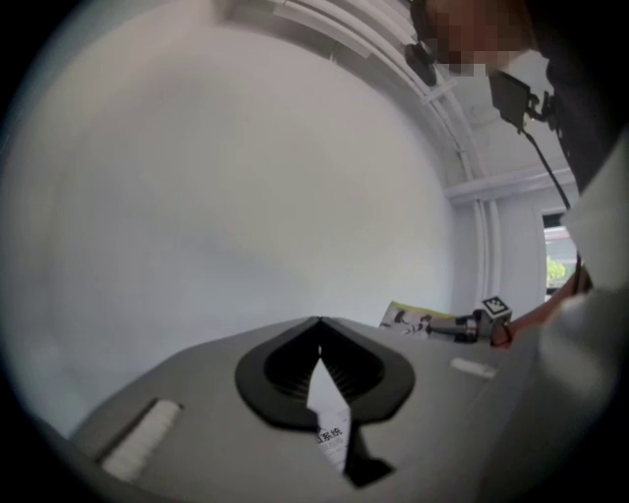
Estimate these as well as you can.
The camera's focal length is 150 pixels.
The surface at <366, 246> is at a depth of 24.6 in.
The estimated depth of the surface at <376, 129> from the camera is 29.3 in.
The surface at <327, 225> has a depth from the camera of 21.2 in.
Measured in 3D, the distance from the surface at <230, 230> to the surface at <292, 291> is 10.2 in.
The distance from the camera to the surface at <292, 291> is 18.0 in.
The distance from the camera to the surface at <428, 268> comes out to 36.9 in.
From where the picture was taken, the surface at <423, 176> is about 38.1 in away.
